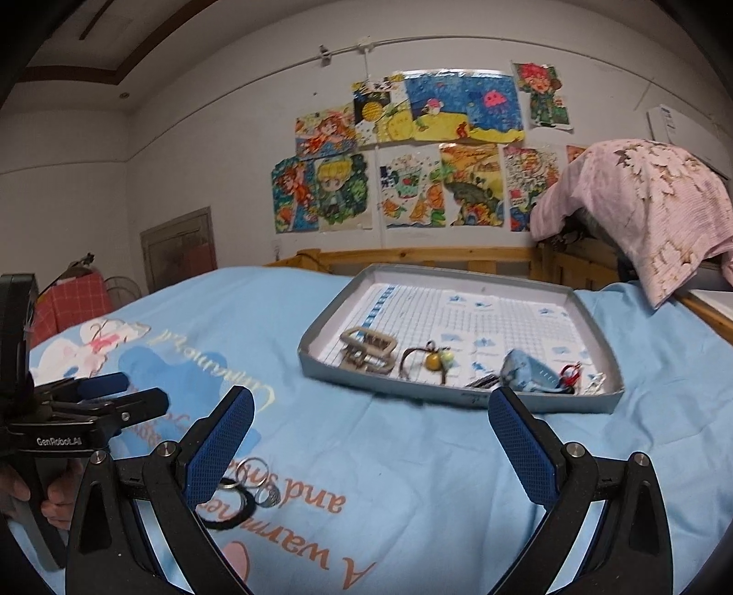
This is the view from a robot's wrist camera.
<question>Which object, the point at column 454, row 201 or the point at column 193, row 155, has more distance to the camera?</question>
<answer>the point at column 193, row 155</answer>
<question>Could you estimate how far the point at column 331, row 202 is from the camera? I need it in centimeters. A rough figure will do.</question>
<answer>approx. 123 cm</answer>
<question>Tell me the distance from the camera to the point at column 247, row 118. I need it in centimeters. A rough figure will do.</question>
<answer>approx. 119 cm</answer>
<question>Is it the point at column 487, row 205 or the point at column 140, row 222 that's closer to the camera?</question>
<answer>the point at column 487, row 205</answer>
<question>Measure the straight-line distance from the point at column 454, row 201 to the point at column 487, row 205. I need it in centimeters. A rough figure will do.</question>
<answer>approx. 14 cm</answer>
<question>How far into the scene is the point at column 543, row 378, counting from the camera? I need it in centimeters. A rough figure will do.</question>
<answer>approx. 23 cm</answer>
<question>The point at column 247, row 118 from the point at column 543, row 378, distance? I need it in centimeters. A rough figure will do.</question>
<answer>approx. 170 cm</answer>
